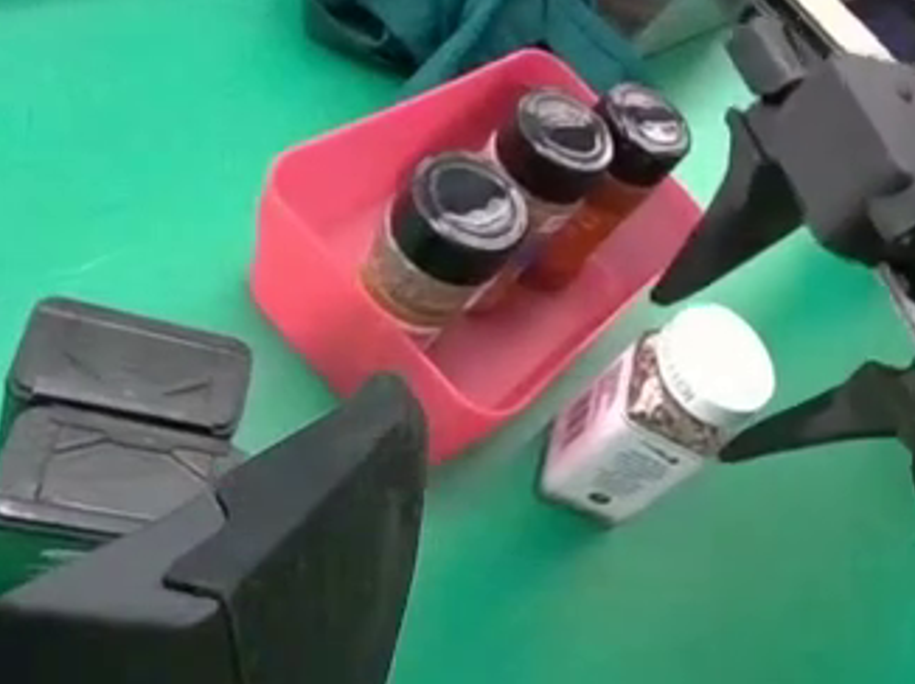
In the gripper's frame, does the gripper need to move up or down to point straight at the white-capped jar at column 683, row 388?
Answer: down
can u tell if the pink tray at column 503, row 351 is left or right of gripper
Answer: left
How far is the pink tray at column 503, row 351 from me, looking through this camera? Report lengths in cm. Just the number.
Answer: 42
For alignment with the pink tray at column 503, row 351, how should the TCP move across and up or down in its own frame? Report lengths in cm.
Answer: left by 5 / down by 13
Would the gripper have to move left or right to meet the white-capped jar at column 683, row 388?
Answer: right
